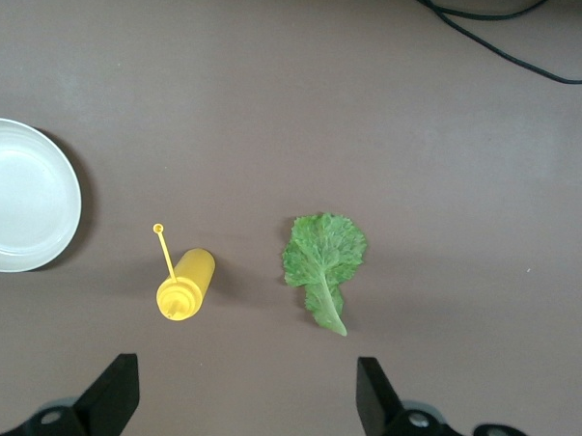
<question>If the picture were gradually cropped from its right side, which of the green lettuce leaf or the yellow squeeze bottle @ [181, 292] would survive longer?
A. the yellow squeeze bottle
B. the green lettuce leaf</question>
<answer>A</answer>
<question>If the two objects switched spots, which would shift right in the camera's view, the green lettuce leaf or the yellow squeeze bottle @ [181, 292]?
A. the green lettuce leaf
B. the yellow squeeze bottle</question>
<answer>B</answer>
